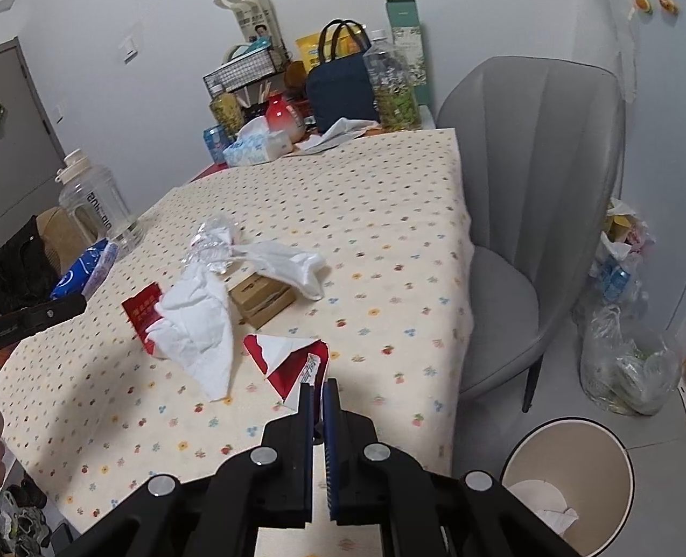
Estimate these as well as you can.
depth at the red packet at pixel (141, 307) = 11 inches
the small brown box at pixel (259, 293) minus the torn red-and-white paper wrapper at pixel (289, 360) depth = 4 inches
Euclidean the beige waste bin at pixel (567, 484)–the grey chair at pixel (529, 194) = 23 inches
the tablecloth at pixel (367, 216) distance from viewpoint = 15 inches
the point at (197, 411) camera range = 8 inches
the point at (548, 87) range from camera = 19 inches
